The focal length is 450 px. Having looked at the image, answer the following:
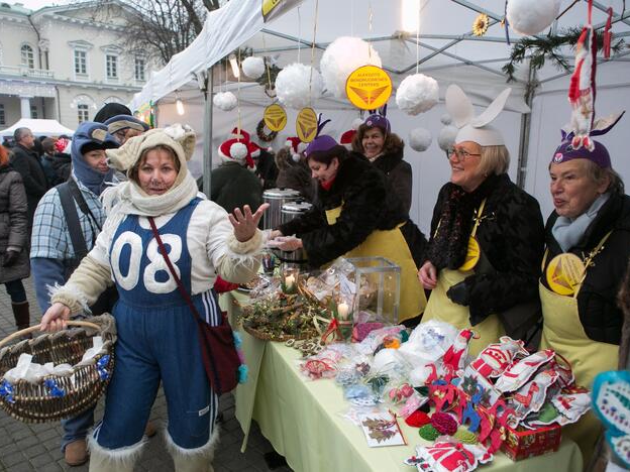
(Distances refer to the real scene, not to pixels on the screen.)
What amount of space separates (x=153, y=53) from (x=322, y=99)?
36.3ft

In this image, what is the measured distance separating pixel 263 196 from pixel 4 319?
320 cm

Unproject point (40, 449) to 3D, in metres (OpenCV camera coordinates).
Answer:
(-1.75, 1.36, 2.80)

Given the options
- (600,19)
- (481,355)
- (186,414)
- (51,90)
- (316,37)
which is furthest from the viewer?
(51,90)

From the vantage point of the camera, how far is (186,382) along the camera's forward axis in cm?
195

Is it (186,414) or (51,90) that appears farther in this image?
(51,90)

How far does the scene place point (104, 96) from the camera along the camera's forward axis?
35422 mm

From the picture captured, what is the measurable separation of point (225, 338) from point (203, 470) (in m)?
0.64

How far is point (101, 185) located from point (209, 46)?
1.59 m

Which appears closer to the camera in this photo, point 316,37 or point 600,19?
point 600,19

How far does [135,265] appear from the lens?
6.15 feet

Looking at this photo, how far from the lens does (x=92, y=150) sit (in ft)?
8.44

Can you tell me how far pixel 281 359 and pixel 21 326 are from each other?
341 cm

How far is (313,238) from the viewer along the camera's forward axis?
2.71m

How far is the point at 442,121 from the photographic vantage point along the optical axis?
19.9 ft

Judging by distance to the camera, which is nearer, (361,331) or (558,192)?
(558,192)

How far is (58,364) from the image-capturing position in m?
2.00

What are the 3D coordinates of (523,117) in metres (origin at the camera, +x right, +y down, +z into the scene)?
(2.88, -1.64, 6.29)

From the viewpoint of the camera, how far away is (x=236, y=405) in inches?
113

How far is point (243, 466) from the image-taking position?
103 inches

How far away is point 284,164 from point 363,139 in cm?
259

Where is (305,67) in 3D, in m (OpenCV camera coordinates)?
(-0.08, -1.37, 3.62)

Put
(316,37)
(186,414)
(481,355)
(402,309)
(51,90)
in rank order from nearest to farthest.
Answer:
(481,355) → (186,414) → (402,309) → (316,37) → (51,90)
